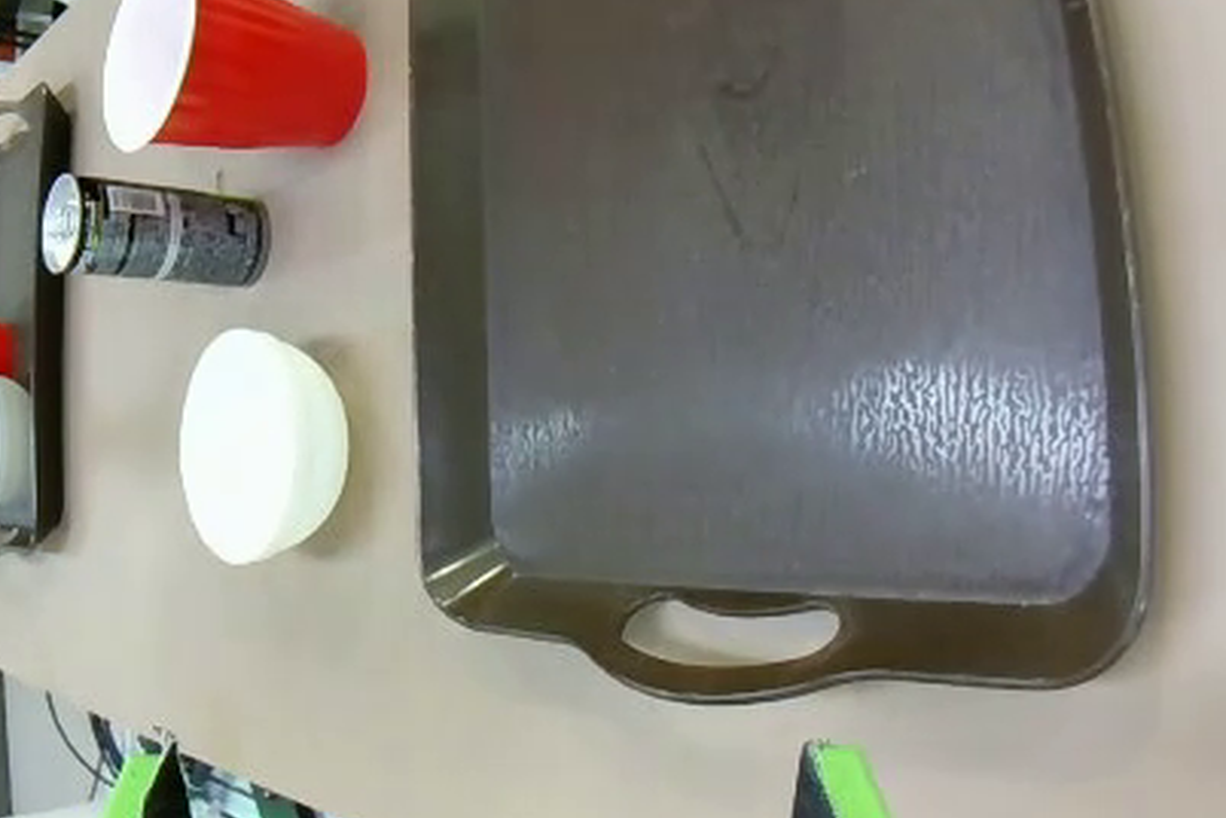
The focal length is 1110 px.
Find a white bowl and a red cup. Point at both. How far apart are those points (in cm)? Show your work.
White bowl: at (263, 428), depth ≈ 51.9 cm
Red cup: at (215, 62), depth ≈ 46.0 cm
Gap across the image ≈ 16.2 cm
Depth gap = 51.9 - 46.0 = 5.9 cm
Straight-line distance = √(gap across the image² + depth gap²) = √(16.2² + 5.9²) = 17.2 cm
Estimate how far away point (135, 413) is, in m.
0.736
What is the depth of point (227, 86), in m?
0.471
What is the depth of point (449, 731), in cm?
48.2
